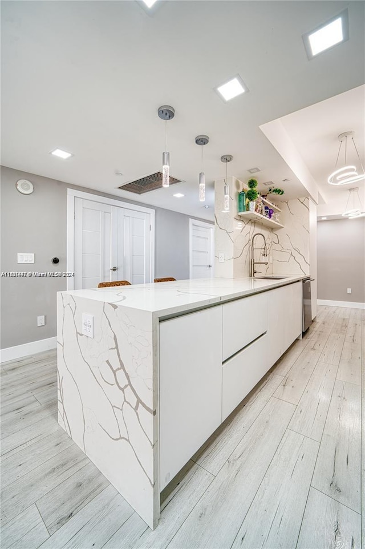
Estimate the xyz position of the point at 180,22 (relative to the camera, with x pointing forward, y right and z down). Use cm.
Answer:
(107, -1, -120)

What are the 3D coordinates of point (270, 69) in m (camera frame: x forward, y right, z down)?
(1.31, 0.51, -1.19)

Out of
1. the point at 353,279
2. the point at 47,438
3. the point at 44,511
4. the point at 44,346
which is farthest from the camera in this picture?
the point at 353,279

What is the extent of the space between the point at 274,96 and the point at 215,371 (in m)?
1.81

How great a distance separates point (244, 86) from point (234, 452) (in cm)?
223

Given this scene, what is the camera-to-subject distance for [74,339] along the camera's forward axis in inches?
51.1

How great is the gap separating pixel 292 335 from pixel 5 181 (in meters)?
3.86

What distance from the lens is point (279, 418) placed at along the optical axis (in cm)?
158

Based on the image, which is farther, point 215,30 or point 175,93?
point 175,93

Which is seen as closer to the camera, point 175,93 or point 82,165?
point 175,93

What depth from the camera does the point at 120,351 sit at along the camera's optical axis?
3.30ft

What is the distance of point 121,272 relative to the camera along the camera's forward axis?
3.86 meters

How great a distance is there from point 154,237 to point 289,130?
8.86ft

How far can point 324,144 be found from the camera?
9.24 ft

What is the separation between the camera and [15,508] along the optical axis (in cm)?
101

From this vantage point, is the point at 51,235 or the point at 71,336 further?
the point at 51,235

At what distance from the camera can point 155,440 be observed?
909 mm

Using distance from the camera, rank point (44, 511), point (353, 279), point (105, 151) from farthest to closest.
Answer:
1. point (353, 279)
2. point (105, 151)
3. point (44, 511)

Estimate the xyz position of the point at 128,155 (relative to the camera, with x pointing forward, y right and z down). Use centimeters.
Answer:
(239, -57, -126)

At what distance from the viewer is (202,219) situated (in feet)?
18.4

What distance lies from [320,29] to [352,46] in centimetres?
23

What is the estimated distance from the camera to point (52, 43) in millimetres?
1173

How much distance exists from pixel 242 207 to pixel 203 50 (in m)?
1.93
